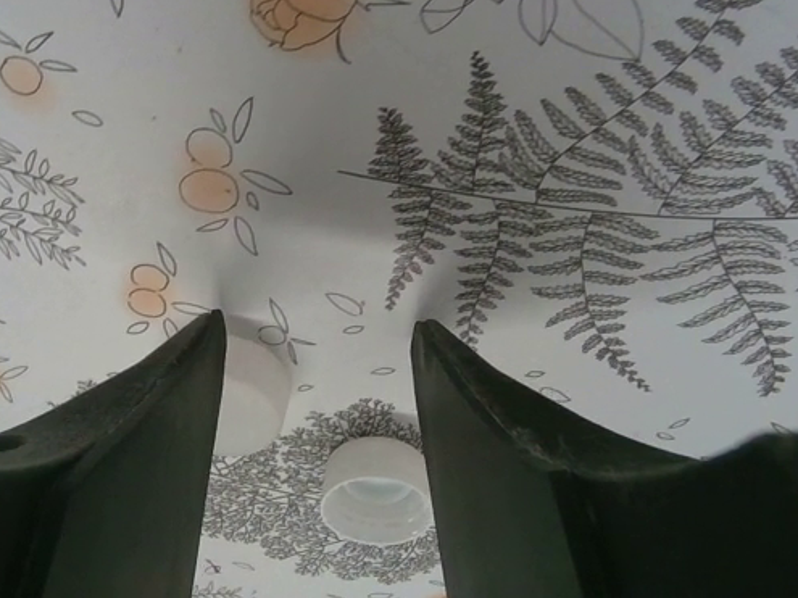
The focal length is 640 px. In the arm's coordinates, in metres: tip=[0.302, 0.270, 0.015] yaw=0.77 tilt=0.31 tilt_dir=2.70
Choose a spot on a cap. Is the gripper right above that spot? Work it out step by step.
Cap: at (374, 489)
Going straight down, the gripper lands at: (318, 317)
Error right in the image ~ 0.016 m
Error up in the image ~ -0.056 m
Image right, in the arm's axes = (cos(yaw), sin(yaw)) = (cos(0.77), sin(0.77)) = (0.718, 0.696)
Image up, in the arm's axes = (-sin(yaw), cos(yaw)) = (-0.696, 0.718)
Move = error right * image right + error up * image up = 0.016 * (0.718, 0.696) + (-0.056) * (-0.696, 0.718) = (0.050, -0.029) m
Target = tip + move = (0.302, 0.270) + (0.050, -0.029) = (0.352, 0.241) m
Length of the move = sqrt(0.050**2 + (-0.029)**2) = 0.058 m
Lined up (within 0.02 m)? 0.058 >= 0.02, so no
